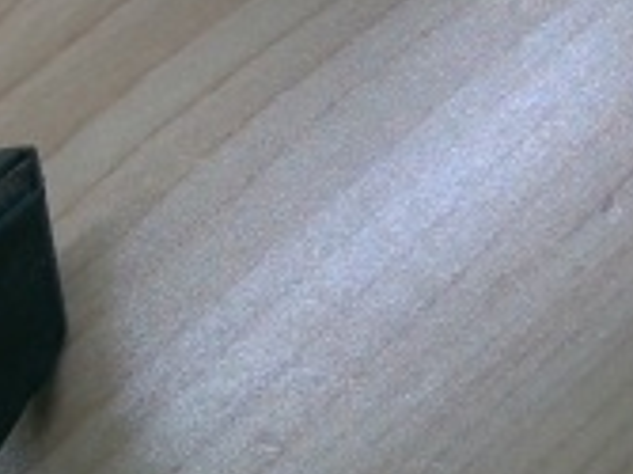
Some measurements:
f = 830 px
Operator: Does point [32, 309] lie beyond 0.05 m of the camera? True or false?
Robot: true
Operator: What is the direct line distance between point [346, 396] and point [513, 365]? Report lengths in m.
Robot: 0.020 m
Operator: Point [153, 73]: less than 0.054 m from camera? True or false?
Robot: false
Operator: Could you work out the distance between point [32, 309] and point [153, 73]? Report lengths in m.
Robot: 0.041 m
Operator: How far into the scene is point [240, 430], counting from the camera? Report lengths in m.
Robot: 0.096 m
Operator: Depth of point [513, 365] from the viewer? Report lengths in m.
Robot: 0.096 m
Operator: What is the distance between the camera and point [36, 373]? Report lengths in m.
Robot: 0.092 m
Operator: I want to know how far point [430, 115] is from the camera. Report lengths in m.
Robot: 0.108 m
